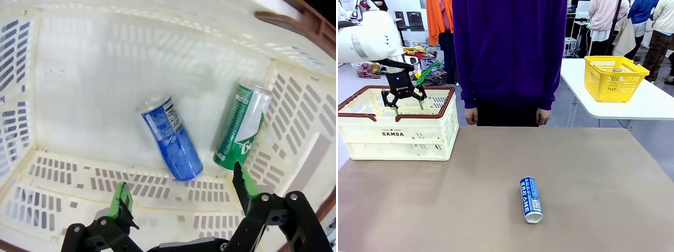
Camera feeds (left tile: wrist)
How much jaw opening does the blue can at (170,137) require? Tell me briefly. The width across the blue can at (170,137) works out to 1.7 inches.
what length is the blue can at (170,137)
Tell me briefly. Taking its longest dimension, the blue can at (170,137) measures about 5.4 inches.
